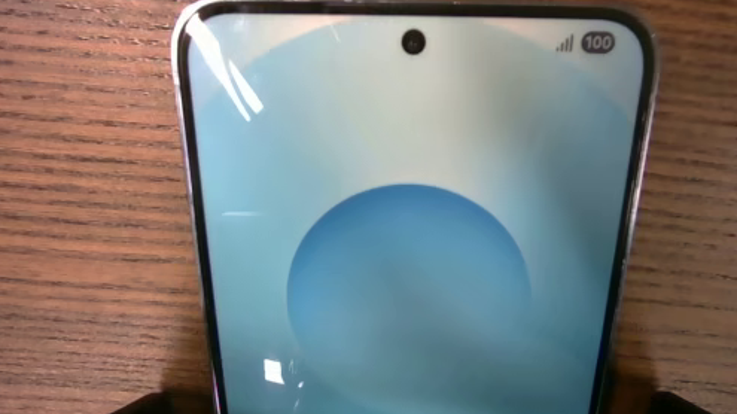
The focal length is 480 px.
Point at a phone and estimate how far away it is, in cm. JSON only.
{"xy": [414, 131], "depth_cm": 7.5}
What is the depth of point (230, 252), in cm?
8.2
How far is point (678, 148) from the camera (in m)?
0.08
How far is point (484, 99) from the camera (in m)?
0.07
